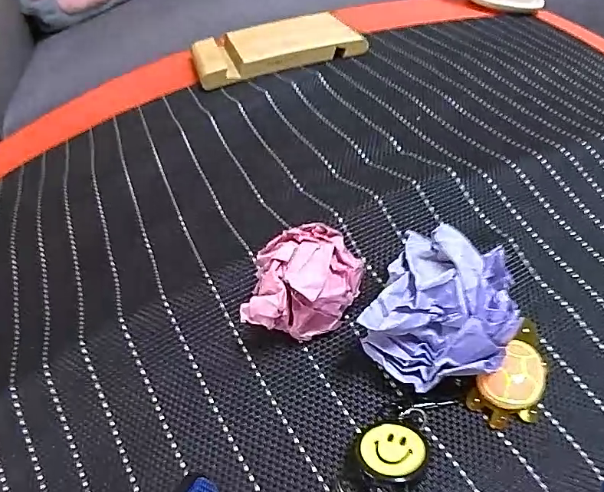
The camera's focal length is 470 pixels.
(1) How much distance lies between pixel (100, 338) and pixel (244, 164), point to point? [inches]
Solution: 4.8
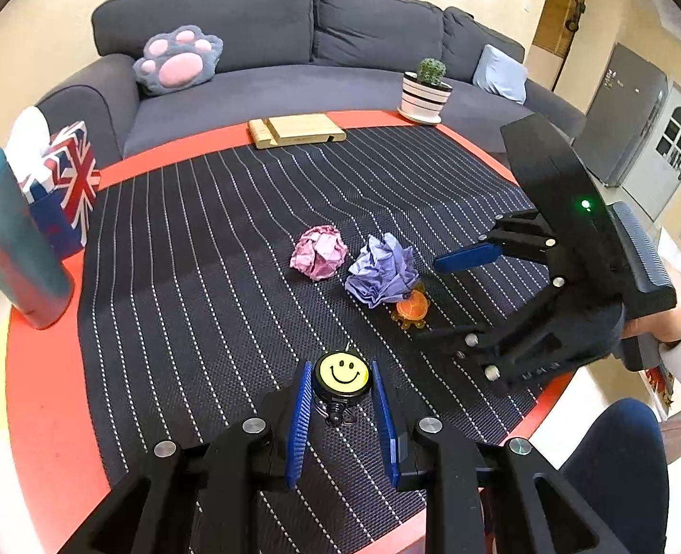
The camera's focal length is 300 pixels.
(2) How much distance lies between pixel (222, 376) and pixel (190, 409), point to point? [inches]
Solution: 1.2
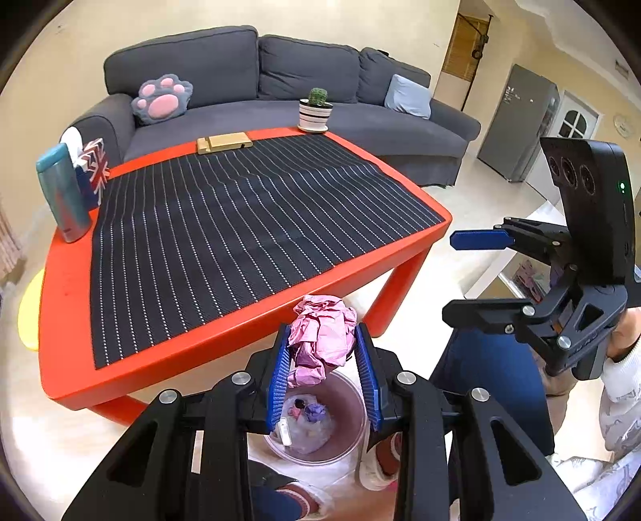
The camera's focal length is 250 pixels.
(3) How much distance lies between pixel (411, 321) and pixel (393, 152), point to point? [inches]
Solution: 33.4
